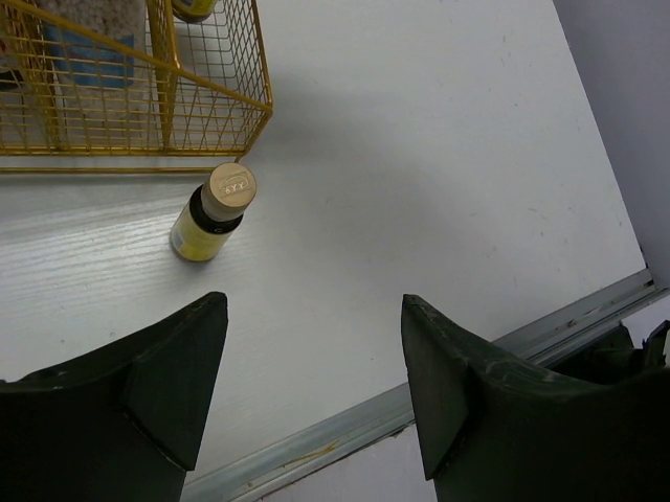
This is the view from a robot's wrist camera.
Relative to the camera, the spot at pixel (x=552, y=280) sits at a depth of 57 centimeters.
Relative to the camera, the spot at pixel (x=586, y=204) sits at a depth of 64 centimeters.
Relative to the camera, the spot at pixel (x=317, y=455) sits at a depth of 38 centimeters.
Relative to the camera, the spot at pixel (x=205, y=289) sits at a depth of 37 centimeters.
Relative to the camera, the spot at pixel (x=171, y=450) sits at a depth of 10 centimeters.
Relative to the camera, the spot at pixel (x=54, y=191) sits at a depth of 33 centimeters.
